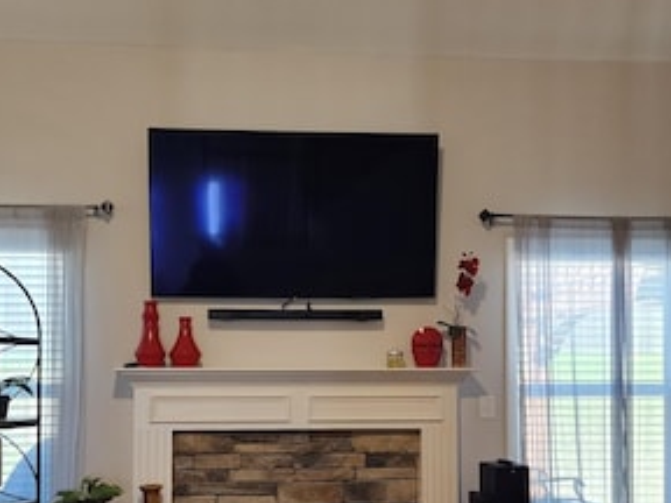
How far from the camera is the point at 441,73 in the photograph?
15.1ft

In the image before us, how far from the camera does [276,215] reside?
170 inches

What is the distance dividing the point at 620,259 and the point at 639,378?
0.60 meters

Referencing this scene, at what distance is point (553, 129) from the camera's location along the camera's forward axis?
4629 millimetres

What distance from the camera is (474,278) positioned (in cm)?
443

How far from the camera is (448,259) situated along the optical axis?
4458 millimetres

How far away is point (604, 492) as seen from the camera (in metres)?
4.30

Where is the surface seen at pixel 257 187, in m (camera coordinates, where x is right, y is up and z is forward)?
(-0.38, 0.30, 4.33)

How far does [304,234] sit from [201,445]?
1.14 metres

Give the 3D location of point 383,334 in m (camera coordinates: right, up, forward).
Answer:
(0.24, -0.42, 4.39)

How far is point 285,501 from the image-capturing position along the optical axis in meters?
4.13

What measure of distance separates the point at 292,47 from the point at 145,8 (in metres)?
0.72

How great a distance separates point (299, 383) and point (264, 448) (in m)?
0.36

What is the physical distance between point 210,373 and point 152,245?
26.9 inches

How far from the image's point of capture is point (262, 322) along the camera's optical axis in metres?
4.33

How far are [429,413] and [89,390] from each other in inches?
65.0

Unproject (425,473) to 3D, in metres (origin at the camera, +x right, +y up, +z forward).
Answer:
(0.44, -1.08, 4.19)

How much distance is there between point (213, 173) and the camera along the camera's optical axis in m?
4.31
